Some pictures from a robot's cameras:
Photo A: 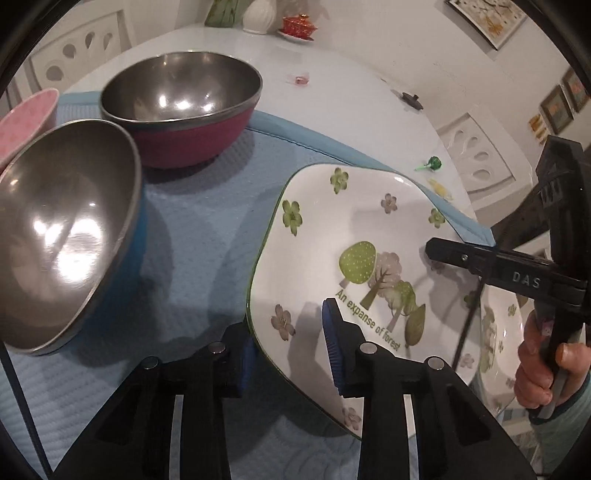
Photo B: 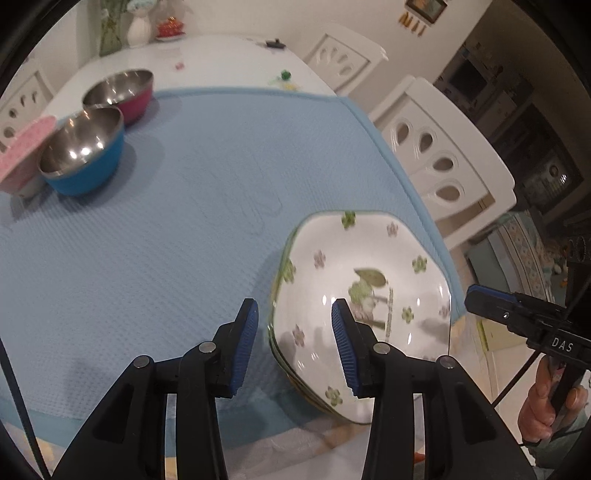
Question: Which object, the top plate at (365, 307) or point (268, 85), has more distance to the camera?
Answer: point (268, 85)

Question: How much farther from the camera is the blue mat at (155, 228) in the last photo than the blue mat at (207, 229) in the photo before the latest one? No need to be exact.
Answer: 55 mm

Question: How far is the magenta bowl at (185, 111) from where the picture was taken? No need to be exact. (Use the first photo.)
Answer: 147 mm

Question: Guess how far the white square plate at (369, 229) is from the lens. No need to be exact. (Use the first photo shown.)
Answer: 170 mm

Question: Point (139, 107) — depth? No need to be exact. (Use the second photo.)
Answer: 223 mm

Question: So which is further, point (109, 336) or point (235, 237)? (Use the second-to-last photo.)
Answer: point (235, 237)

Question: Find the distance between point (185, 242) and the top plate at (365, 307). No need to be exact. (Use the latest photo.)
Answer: 180 mm

